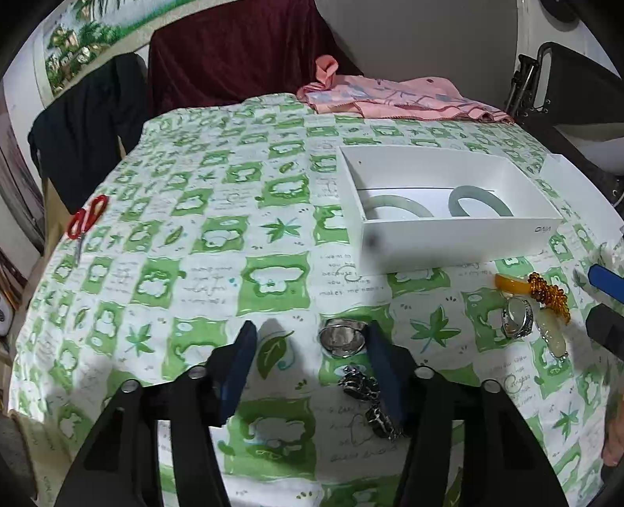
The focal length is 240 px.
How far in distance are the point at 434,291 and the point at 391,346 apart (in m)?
0.07

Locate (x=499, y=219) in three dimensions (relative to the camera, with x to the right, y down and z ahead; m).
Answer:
(0.115, -0.023, 0.116)

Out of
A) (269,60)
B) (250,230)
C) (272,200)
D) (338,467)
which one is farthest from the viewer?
(269,60)

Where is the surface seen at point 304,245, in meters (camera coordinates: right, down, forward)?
(-0.005, -0.005, 0.168)

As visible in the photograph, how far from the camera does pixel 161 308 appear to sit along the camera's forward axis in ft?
0.46

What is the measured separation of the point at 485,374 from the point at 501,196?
19.3cm

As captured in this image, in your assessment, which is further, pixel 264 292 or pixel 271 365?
pixel 264 292

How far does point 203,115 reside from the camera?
42.7cm

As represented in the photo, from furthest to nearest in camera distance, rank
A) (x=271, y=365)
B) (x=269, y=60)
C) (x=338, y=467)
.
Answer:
(x=269, y=60), (x=271, y=365), (x=338, y=467)

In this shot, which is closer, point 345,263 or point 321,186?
point 345,263

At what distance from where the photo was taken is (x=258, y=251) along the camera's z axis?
0.548 feet

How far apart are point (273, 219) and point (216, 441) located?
158mm

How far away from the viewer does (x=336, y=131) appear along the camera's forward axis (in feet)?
0.99

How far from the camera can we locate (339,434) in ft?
0.29

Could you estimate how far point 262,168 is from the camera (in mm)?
246

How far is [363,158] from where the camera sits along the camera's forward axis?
185 mm

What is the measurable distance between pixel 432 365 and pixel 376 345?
4.2 centimetres

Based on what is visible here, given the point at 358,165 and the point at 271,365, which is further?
the point at 358,165

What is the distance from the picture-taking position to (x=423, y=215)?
7.16 inches

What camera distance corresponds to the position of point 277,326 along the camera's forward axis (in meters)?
0.13

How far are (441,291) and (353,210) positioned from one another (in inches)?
2.95

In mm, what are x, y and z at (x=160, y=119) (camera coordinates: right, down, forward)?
(-377, -342, 451)

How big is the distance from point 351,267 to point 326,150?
0.562 ft
